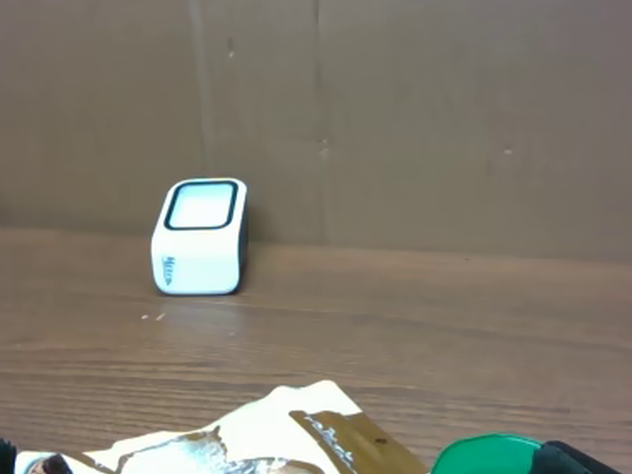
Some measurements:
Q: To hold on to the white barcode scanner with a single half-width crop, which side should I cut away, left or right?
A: right
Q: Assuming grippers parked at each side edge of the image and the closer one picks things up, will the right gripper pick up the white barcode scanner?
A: no
